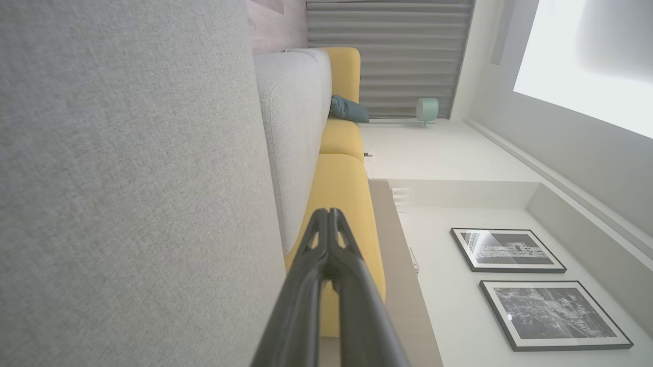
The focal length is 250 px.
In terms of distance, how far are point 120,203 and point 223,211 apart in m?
0.12

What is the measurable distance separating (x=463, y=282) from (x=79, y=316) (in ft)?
5.84

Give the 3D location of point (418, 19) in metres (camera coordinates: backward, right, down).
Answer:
(-3.167, 1.203, -2.282)

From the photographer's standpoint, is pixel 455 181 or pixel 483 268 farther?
pixel 455 181

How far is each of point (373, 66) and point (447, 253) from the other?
2.82 m

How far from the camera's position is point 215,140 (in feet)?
0.79

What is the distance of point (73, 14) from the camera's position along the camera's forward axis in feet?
0.36

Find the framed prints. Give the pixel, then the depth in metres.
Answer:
(507, 250), 1.713 metres

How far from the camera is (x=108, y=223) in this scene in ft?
0.44

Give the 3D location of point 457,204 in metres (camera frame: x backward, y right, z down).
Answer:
(-2.207, 1.174, 0.085)

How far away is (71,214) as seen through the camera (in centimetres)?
11.5

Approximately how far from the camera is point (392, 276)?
4.041 feet

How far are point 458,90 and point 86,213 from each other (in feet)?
13.85

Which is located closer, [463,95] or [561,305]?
[561,305]

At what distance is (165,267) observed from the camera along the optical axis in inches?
6.93

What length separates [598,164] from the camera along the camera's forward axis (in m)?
1.76

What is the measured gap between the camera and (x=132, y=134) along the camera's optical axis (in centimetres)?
14.7
